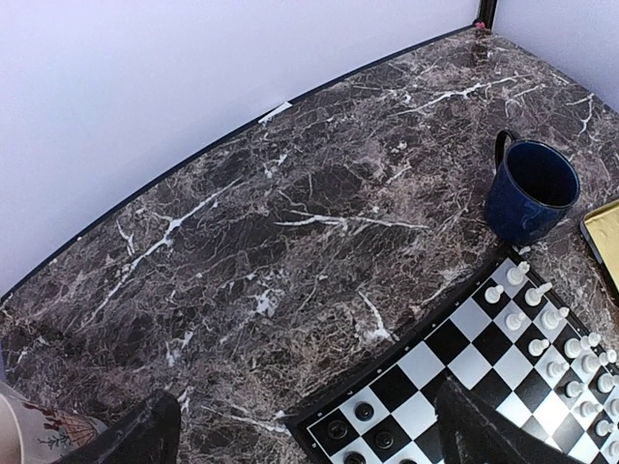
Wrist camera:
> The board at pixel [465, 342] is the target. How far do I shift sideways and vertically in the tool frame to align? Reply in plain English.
The alignment correction needed for the board at pixel [465, 342] in gripper coordinates is 145 mm right and 111 mm down.
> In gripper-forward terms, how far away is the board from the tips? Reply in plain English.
Only counting the approach direction, the board is forward of the fingertip plane by 140 mm.
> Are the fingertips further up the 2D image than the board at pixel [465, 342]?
No.
